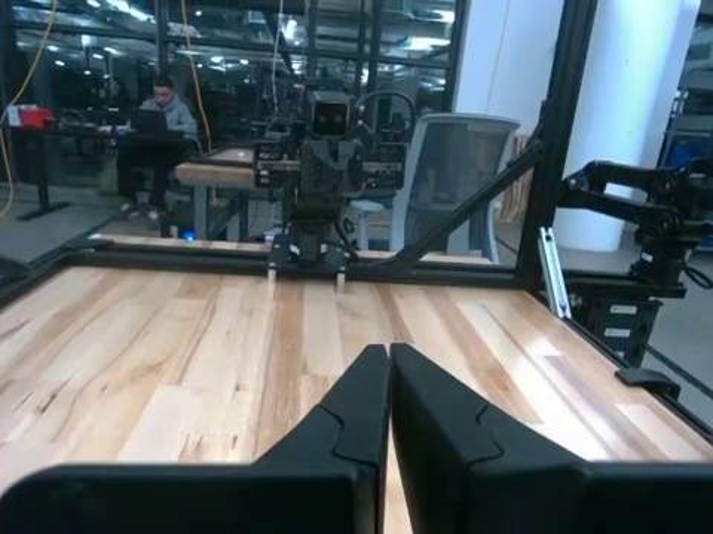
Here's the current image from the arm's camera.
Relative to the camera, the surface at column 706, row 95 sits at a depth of 433.9 centimeters.
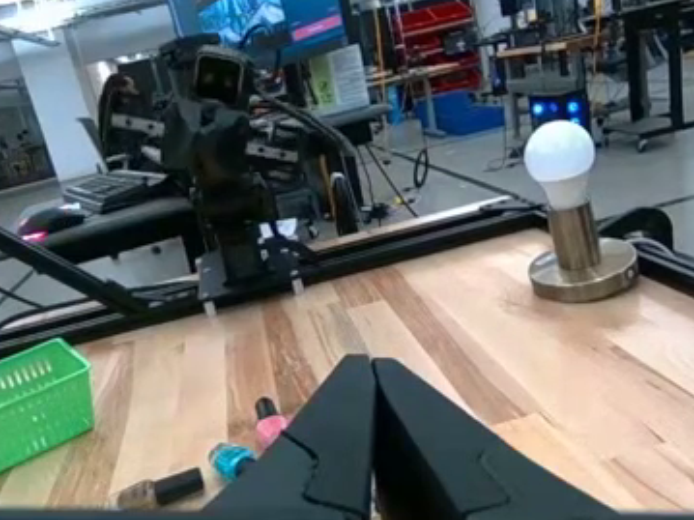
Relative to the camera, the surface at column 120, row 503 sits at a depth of 40.7 centimeters.
